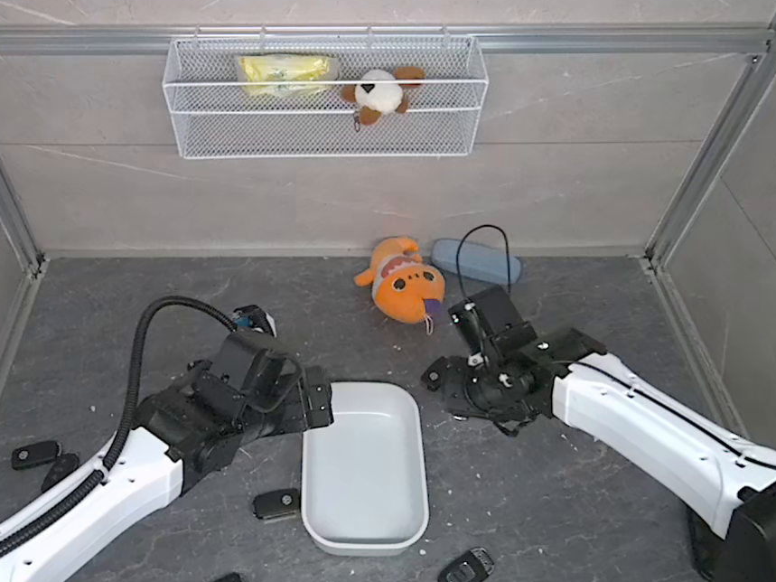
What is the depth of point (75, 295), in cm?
118.5
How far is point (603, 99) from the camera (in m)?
1.03
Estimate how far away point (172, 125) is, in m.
0.92
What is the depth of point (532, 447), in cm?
98.2
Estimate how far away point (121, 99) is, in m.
1.03
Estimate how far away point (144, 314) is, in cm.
63.7
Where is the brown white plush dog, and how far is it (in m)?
(370, 104), 0.874 m
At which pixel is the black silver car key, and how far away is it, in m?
(457, 577), 0.845 m
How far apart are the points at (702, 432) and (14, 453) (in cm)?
87.4
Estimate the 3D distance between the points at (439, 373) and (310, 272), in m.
0.31
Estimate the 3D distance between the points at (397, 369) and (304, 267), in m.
0.27
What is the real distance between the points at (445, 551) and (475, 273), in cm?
50.7
